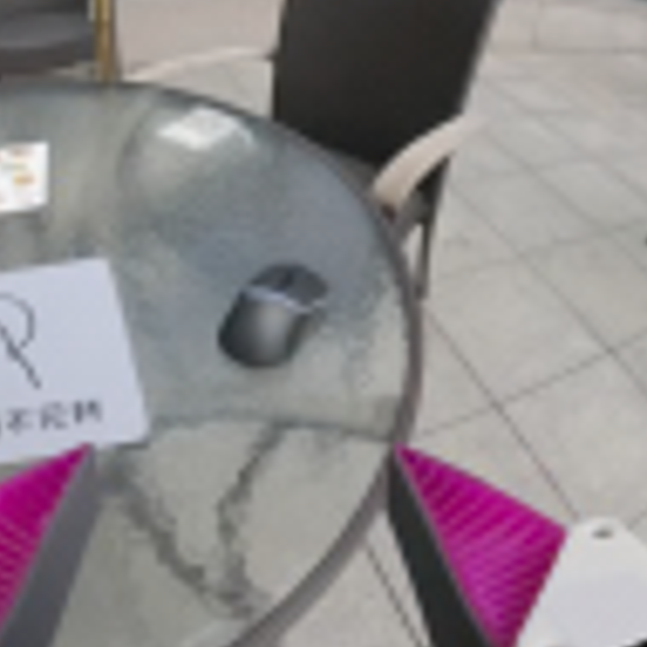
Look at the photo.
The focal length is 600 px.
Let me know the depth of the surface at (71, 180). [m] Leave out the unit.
0.631
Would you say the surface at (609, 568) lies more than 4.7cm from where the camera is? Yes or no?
yes
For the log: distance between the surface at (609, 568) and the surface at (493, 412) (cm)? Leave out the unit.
140.7
